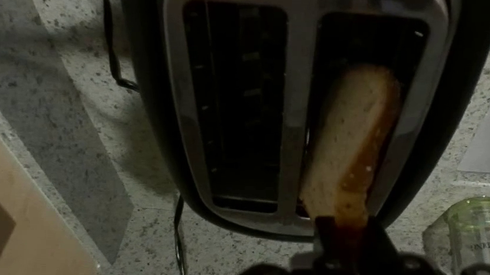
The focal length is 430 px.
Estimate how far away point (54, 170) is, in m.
0.476
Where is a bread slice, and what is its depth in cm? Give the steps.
Pixel: (362, 107)
Edges: (330, 216), (375, 65)
Span in pixels = sqrt((375 - 330)^2 + (216 - 65)^2) = 158 px
True span ≈ 5.7 cm
Depth = focal length * true span / span in pixels = 430 * 5.7 / 158 = 15.5 cm
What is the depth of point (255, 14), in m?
0.175
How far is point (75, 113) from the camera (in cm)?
49.8
